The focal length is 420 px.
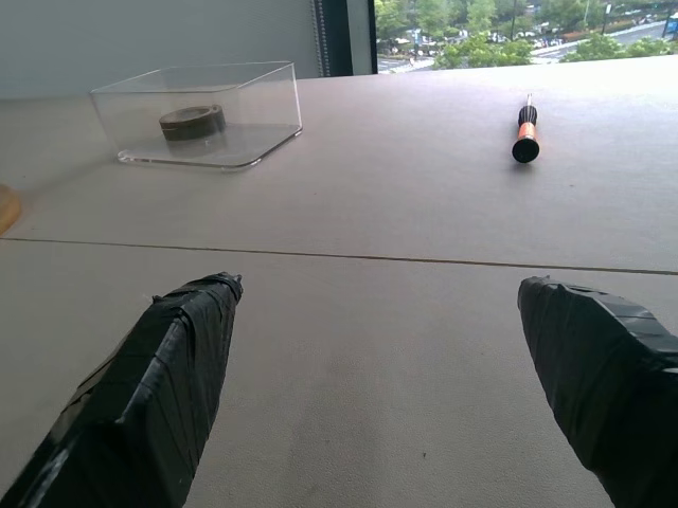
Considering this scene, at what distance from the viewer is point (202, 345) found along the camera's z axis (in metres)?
0.077

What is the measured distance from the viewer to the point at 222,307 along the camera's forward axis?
91mm

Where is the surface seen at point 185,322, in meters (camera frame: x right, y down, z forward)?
(-0.025, 0.012, 0.072)

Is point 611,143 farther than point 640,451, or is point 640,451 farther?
point 611,143

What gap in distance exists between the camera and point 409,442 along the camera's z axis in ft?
0.455

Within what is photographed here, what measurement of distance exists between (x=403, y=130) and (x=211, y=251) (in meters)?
0.233

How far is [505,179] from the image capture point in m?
0.289

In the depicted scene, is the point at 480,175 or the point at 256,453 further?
the point at 480,175

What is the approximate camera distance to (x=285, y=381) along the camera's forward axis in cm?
16.7

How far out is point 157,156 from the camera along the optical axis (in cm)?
42.3

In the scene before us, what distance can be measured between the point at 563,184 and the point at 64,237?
343 millimetres

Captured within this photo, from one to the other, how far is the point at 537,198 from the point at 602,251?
0.203 ft

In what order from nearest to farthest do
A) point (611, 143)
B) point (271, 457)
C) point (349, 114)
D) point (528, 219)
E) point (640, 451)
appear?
point (640, 451) → point (271, 457) → point (528, 219) → point (611, 143) → point (349, 114)

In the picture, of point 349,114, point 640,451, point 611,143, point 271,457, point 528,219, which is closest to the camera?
point 640,451

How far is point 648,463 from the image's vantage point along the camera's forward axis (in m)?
0.062

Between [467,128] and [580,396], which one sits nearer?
[580,396]

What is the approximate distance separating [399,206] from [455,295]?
0.308ft

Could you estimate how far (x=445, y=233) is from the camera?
242 millimetres

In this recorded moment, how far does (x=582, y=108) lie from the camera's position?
15.27 inches

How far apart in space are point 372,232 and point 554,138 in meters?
0.194

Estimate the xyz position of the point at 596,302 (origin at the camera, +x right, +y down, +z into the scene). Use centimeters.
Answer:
(4.7, 0.9, 7.3)

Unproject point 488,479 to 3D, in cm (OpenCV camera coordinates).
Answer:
(4.7, 6.8, 12.4)

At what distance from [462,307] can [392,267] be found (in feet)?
0.150
